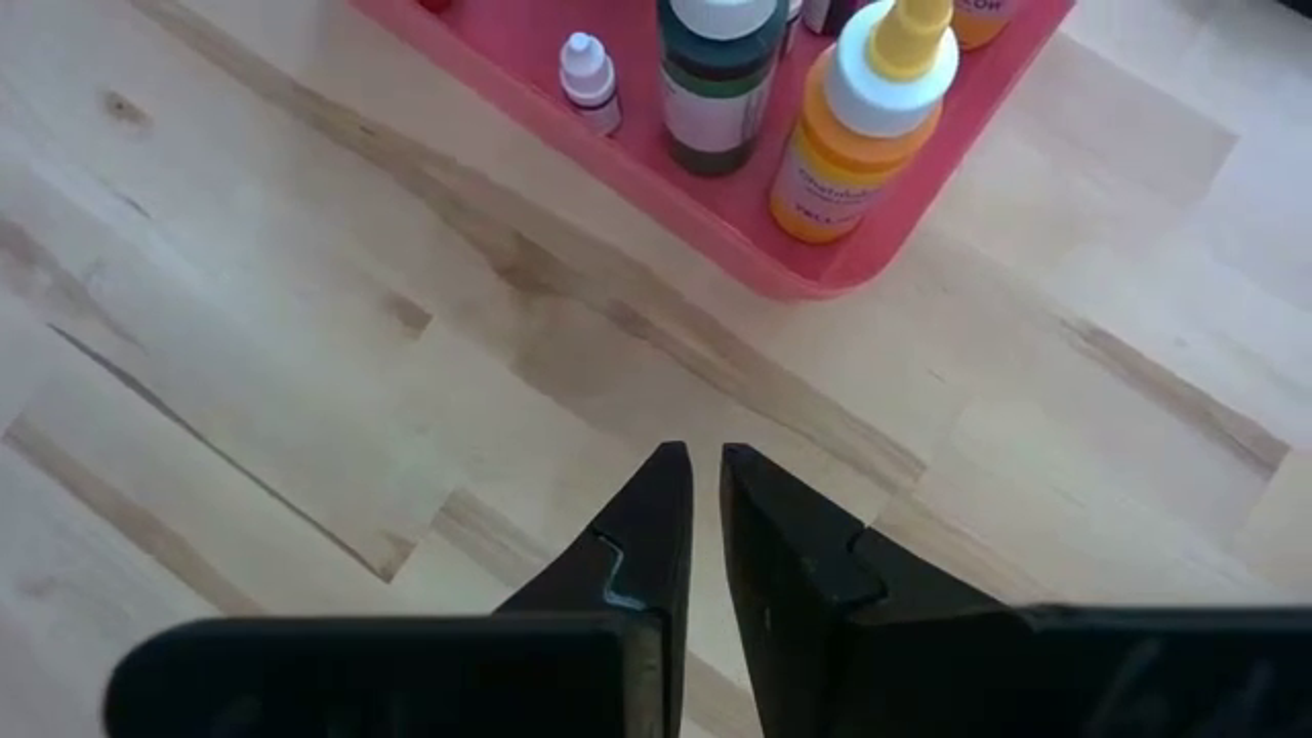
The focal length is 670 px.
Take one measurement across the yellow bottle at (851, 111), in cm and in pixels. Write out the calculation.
Actual size ≈ 3.1 cm
Endpoints: (804, 95), (925, 138)
Apparent size = sqrt((925 - 804)^2 + (138 - 95)^2) = 128 px
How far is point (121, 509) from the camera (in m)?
0.245
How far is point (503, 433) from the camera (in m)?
0.242
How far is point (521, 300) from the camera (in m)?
0.246
